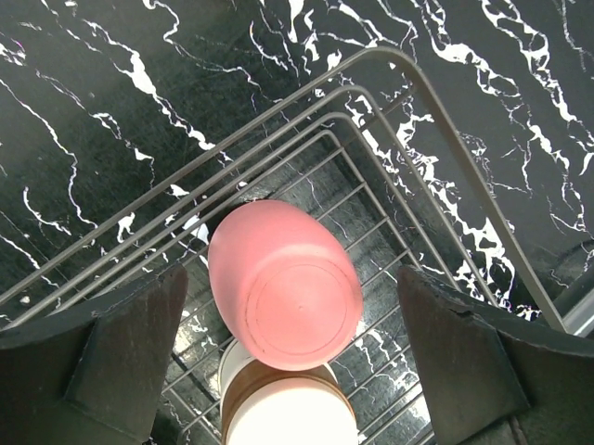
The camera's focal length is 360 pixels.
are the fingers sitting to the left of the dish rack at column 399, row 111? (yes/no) Yes
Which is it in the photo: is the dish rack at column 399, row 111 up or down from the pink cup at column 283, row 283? Up
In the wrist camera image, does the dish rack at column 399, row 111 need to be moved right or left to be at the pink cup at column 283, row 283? Left
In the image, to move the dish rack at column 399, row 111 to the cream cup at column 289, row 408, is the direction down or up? Down
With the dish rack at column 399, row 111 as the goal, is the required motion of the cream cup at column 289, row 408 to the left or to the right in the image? Right
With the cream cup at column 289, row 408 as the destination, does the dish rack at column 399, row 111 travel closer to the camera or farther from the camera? Closer
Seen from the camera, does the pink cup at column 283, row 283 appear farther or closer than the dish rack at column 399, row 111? Closer
